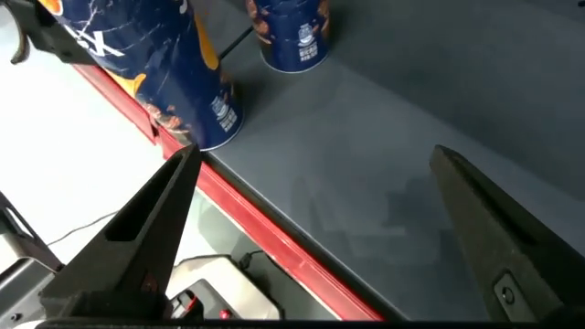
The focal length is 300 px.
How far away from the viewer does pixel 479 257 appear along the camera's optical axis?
0.301 ft

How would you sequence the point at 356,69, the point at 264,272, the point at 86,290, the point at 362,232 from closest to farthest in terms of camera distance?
the point at 86,290 → the point at 362,232 → the point at 356,69 → the point at 264,272

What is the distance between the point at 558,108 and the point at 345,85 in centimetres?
16.0

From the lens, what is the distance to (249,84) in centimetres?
27.0

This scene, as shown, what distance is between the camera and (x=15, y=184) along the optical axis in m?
1.327

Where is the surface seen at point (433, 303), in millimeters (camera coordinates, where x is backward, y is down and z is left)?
(-185, 86, -89)

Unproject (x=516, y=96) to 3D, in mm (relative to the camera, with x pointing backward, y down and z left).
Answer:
(-233, -53, -177)

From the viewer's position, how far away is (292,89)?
0.857 feet

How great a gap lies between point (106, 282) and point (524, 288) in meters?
0.098

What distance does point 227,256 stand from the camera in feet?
3.037

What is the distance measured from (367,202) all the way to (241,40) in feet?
0.650

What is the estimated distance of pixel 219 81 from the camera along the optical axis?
0.688 ft

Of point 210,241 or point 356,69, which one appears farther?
point 210,241

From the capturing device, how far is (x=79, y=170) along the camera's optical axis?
1303 millimetres

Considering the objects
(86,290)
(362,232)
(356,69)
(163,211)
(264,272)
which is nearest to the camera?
(86,290)

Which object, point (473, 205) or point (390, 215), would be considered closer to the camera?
point (473, 205)

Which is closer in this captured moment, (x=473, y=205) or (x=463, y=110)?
(x=473, y=205)

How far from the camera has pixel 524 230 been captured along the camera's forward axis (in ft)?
0.263

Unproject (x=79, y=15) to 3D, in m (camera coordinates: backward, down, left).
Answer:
(-0.125, -0.062, 0.088)

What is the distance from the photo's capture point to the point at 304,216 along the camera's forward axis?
8.51 inches

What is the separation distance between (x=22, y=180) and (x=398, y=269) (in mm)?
1692

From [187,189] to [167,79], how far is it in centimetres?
8.9

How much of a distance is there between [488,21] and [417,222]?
0.646 feet
